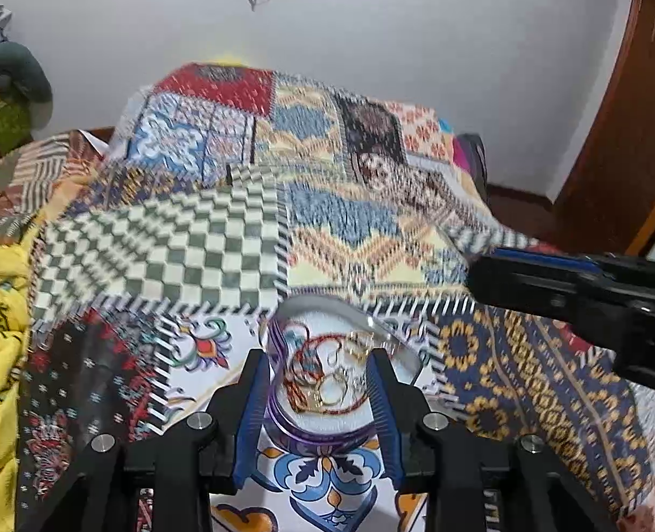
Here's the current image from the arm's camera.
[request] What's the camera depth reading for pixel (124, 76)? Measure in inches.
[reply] Pixel (124, 76) sits 40.8 inches from the camera.
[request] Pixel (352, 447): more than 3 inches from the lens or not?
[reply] Yes
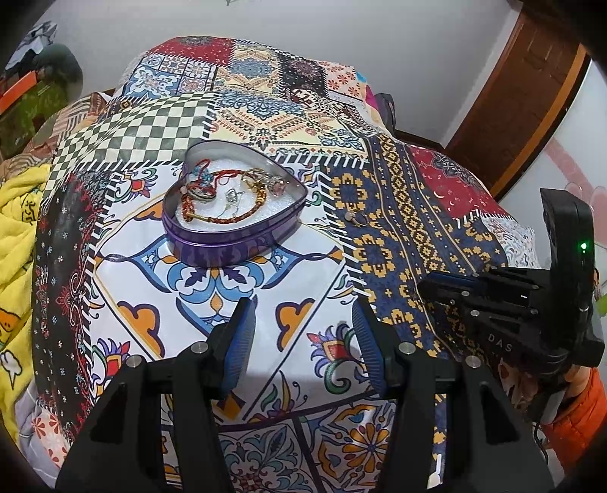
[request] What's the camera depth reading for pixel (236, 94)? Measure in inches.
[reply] Pixel (236, 94) sits 9.7 inches from the camera.
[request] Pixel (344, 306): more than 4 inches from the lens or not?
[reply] Yes
